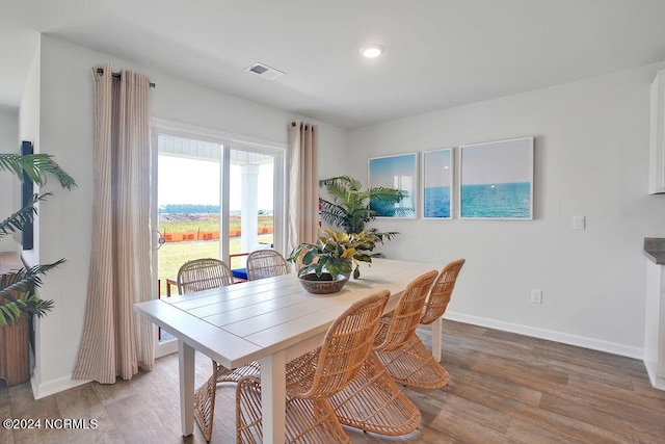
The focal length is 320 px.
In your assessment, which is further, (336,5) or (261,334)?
(336,5)

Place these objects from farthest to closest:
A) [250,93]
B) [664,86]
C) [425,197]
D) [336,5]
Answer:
[425,197], [250,93], [664,86], [336,5]

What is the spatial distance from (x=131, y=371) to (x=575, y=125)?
4241mm

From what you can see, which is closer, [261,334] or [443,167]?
[261,334]

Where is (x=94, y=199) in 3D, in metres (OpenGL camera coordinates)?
(-1.73, 0.17, -2.33)

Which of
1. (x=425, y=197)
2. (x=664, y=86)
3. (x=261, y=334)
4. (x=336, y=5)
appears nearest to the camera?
(x=261, y=334)

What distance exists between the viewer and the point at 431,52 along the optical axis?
2.40 meters

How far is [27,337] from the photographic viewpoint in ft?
7.86

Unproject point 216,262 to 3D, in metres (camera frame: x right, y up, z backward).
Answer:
(-0.83, -0.29, -2.30)

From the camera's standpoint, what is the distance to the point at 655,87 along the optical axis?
2471 mm

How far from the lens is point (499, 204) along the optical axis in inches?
131

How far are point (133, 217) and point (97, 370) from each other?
3.69 feet

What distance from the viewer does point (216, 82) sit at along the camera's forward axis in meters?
2.92

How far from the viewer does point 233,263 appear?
3410mm

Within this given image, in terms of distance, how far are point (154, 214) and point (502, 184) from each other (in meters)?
3.32

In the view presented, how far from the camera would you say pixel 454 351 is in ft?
9.28

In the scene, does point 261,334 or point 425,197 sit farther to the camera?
point 425,197

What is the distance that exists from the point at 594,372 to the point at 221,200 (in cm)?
350

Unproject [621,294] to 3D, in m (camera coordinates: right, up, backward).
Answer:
(2.48, -0.62, -2.76)

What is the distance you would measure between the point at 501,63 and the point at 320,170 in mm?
2320

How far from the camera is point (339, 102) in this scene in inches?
138

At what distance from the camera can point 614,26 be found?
206 centimetres

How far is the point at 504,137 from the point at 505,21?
1.52 m
